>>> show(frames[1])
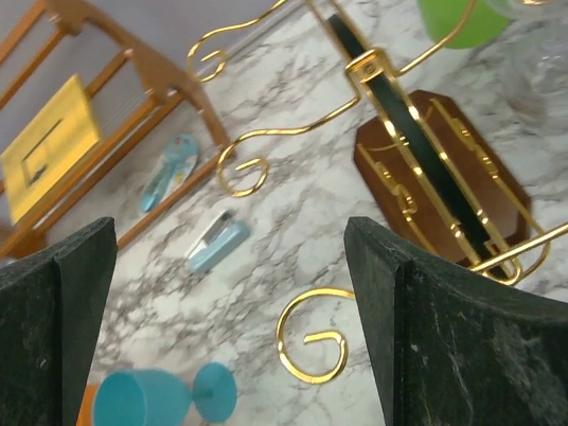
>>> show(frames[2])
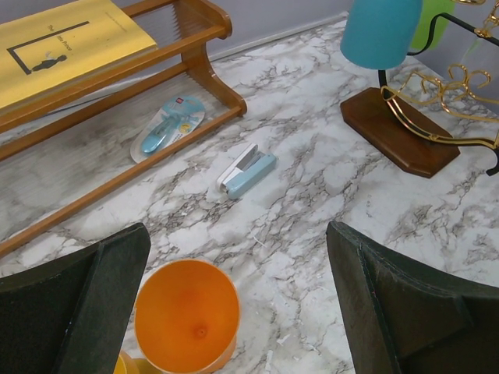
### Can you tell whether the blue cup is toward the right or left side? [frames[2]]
right

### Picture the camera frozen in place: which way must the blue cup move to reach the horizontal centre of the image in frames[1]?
right

